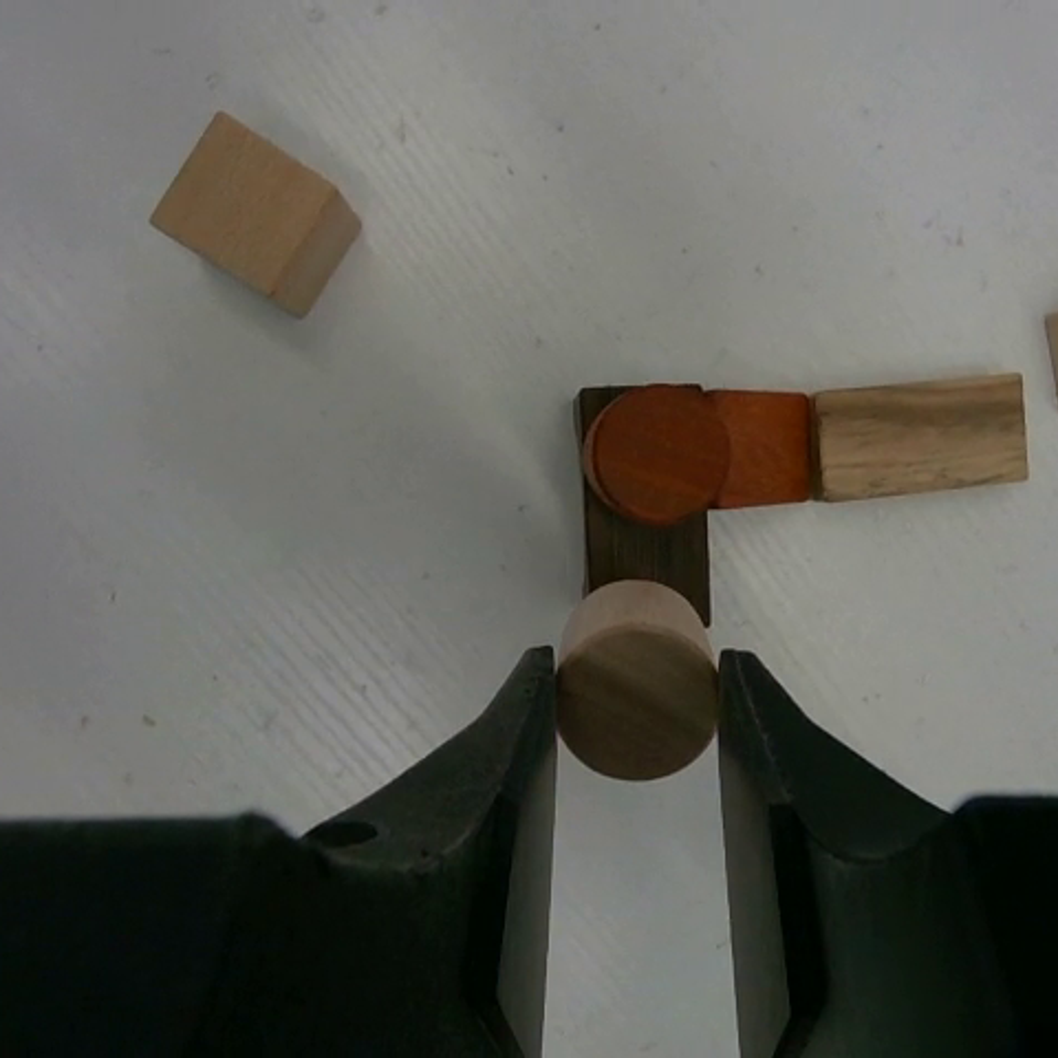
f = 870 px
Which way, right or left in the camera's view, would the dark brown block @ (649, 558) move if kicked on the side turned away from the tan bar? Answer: right
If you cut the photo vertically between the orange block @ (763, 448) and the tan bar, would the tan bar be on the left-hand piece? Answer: no
